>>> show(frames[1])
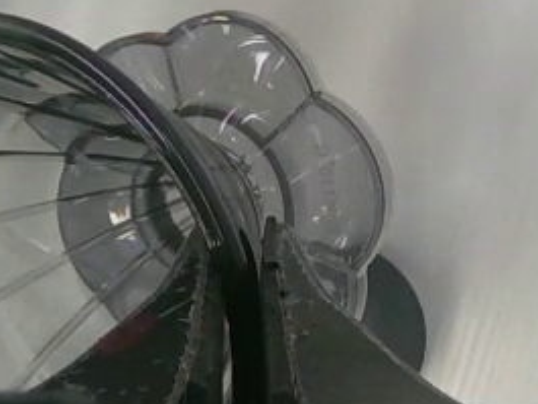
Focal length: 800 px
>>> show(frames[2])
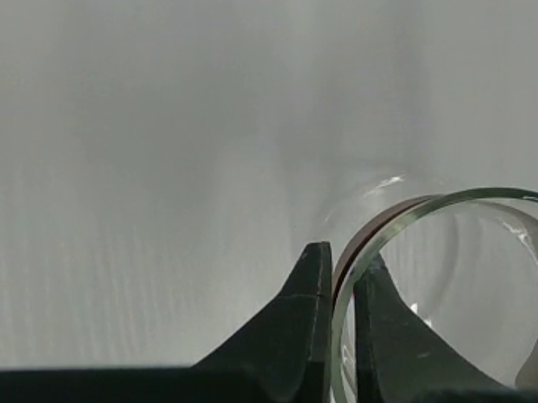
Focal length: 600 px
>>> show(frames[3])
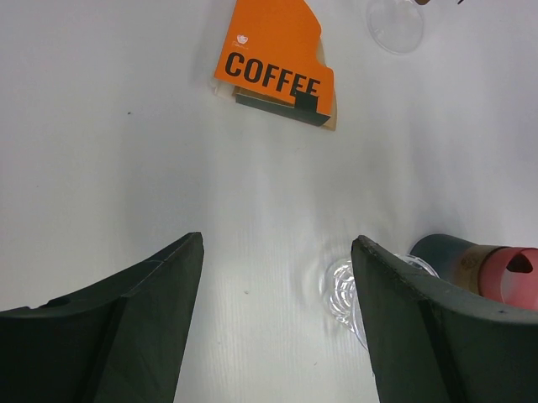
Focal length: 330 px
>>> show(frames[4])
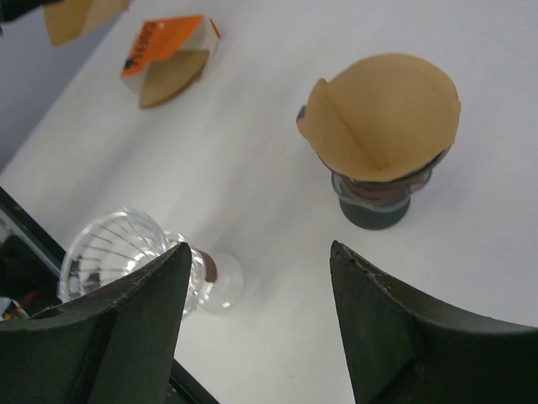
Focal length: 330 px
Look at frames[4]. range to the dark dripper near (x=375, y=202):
30.8 cm
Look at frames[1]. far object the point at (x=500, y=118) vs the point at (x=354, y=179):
the point at (x=500, y=118)
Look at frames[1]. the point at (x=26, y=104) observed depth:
17.6 cm
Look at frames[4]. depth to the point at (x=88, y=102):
65.3 cm
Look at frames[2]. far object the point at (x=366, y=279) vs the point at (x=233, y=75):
the point at (x=233, y=75)
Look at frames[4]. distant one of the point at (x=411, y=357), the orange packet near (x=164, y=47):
the orange packet near (x=164, y=47)
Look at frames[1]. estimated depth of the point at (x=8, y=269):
19.4 cm
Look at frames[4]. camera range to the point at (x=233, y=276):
46.2 cm
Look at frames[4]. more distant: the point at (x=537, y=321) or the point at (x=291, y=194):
the point at (x=291, y=194)
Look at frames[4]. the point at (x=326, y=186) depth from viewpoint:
46.4 cm
